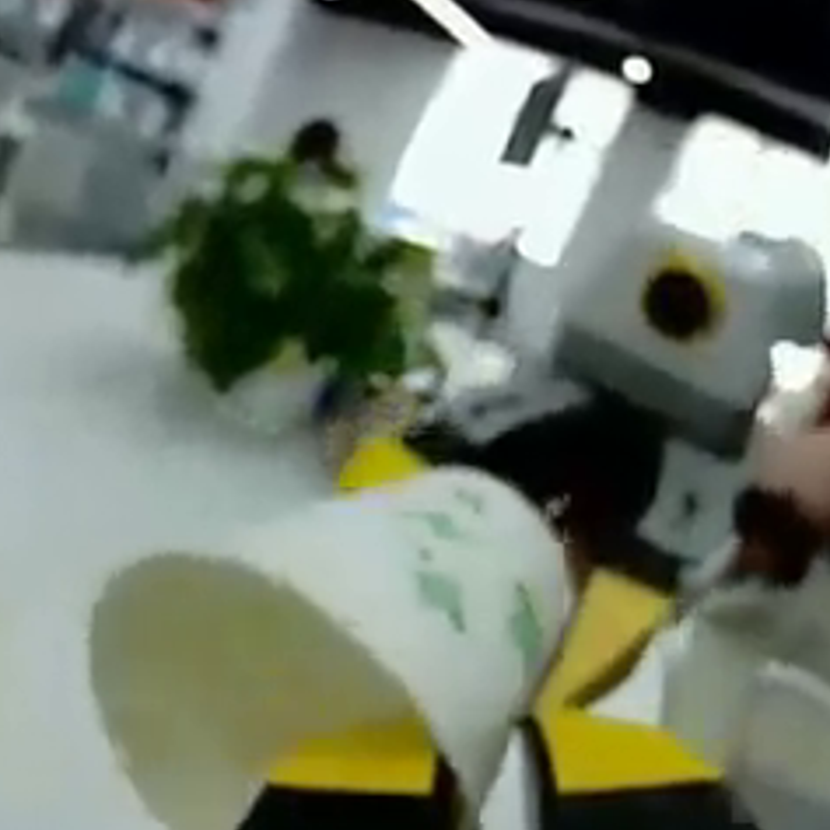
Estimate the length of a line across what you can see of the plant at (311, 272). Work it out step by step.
Real size ~ 30.3 cm
Edge pixels: (170, 276), (429, 270)
Size in pixels = sqrt((429 - 170)**2 + (276 - 270)**2) = 259 px
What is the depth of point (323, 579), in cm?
9.6
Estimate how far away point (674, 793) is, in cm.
8.1
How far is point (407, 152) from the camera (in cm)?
594.7
